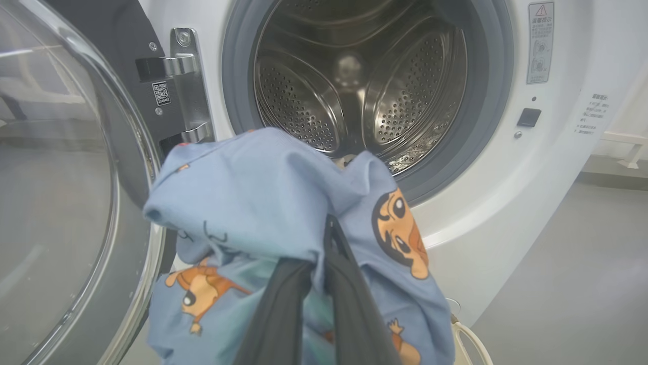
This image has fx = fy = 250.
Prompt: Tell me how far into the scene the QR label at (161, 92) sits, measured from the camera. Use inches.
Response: 8.9 in.

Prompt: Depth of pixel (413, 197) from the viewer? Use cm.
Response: 34.9 cm.

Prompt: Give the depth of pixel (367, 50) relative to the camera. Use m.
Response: 0.529 m.

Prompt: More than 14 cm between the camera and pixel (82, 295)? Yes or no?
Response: Yes.

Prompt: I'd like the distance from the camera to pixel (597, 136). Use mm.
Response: 274 mm.

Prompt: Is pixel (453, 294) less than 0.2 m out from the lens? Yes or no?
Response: No.

